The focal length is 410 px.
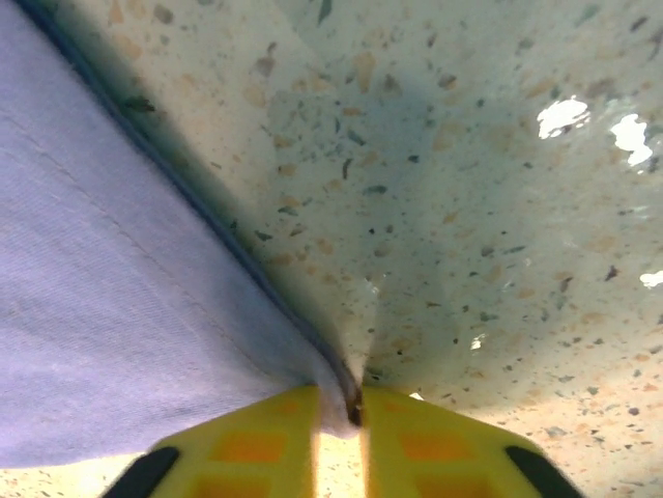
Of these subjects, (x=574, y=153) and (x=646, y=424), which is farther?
(x=646, y=424)

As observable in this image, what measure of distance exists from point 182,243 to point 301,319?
0.086ft

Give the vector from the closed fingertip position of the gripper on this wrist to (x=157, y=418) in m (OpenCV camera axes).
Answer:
(-0.046, 0.008, 0.010)

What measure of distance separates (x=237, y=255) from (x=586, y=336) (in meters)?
0.06

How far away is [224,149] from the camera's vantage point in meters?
0.06

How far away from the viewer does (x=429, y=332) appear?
7.7cm

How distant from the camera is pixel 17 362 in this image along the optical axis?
3.77 inches

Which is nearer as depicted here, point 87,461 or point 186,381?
point 186,381

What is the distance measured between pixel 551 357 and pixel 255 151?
6.5 cm

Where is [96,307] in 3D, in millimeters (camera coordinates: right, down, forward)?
(-49, 11, 83)

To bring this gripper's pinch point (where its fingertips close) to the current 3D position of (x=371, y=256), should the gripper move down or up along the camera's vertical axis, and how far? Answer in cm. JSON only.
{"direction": "up", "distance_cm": 3.4}

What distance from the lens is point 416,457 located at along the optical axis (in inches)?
2.38

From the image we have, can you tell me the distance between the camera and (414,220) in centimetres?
6.4

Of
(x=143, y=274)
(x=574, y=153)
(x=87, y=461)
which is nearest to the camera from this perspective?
(x=574, y=153)

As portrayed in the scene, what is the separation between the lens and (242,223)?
0.07 m

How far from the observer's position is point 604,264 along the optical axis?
0.06 meters

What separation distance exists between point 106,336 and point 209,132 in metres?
0.06

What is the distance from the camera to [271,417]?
0.07m

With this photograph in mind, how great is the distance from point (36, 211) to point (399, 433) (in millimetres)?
74

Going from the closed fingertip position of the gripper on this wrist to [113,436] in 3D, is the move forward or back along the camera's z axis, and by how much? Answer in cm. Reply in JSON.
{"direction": "forward", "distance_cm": 1.8}

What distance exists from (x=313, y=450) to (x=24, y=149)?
6.9 cm

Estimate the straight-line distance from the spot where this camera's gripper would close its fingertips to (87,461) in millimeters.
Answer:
90

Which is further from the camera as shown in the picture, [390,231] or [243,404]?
[243,404]

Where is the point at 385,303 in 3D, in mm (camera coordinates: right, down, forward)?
(10, 9, 74)

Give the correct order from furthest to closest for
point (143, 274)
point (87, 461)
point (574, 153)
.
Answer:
point (87, 461) > point (143, 274) > point (574, 153)

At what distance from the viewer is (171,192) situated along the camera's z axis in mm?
66

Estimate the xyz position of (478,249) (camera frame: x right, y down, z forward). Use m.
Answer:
(0.023, -0.001, 0.065)
